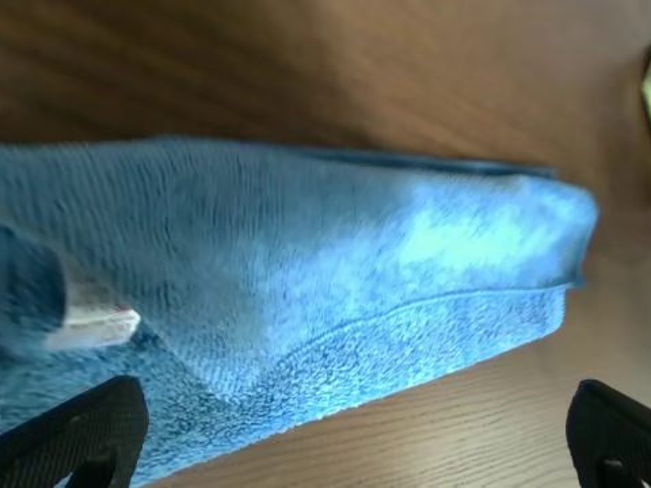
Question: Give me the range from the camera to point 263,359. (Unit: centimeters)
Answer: 15.1 centimeters

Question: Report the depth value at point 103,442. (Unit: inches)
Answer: 3.3 inches

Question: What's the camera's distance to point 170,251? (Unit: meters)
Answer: 0.124 meters

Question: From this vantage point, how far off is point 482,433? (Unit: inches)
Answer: 10.7 inches

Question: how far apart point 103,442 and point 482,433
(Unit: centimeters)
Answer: 24.8 centimeters

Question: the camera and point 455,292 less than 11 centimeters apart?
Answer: No

